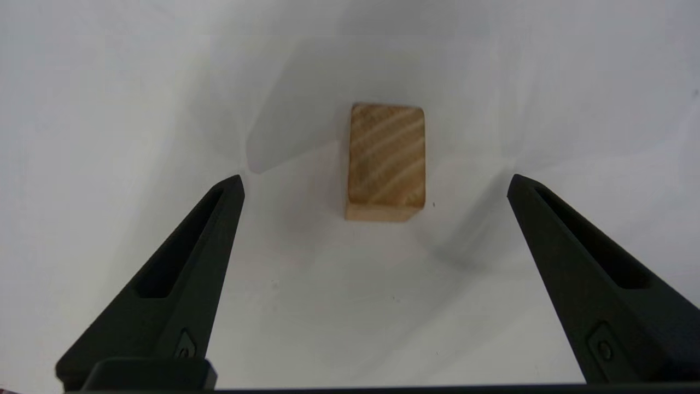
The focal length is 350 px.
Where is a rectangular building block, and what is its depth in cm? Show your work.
Position in the image: (387, 126)
Opposite edges: (349, 161), (425, 165)
Size in the image = √((425 - 349)² + (165 - 161)²) = 76 px
Actual size ≈ 2.5 cm
Depth = focal length · actual size / size in the image = 350 · 2.5 / 76 = 11.5 cm
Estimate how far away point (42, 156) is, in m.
0.13
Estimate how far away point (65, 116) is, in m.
0.12
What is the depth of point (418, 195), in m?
0.11
